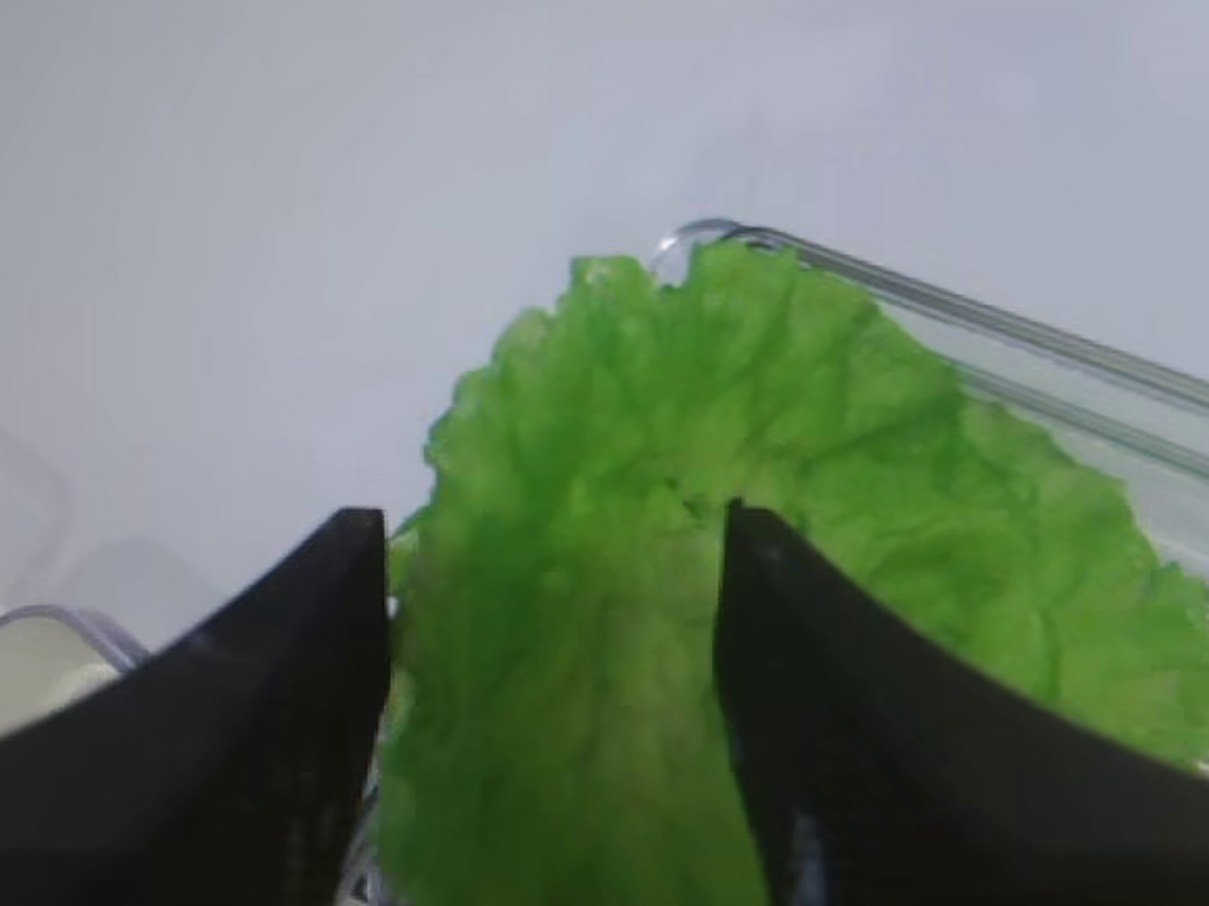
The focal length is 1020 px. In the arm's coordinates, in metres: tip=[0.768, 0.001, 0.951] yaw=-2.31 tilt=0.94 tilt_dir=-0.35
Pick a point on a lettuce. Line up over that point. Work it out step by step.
Lettuce: pixel (556, 771)
Going straight down, the gripper lands at: (666, 644)
Gap right in the picture ≈ -0.015 m
Gap up in the picture ≈ -0.018 m
Picture right, in the arm's axes = (cos(yaw), sin(yaw)) = (cos(-2.31), sin(-2.31)) = (-0.674, -0.739)
Picture up, in the arm's axes = (-sin(yaw), cos(yaw)) = (0.739, -0.674)
Move = gap right · picture right + gap up · picture up = -0.015 · (-0.674, -0.739) + (-0.018) · (0.739, -0.674) = (-0.003, 0.023) m
Goal = tip + move = (0.768, 0.001) + (-0.003, 0.023) = (0.765, 0.024) m
Length of the move = √((-0.003)² + 0.023²) = 0.023 m
Lined up before moving (within 0.02 m)? 0.023 ≥ 0.02, so no
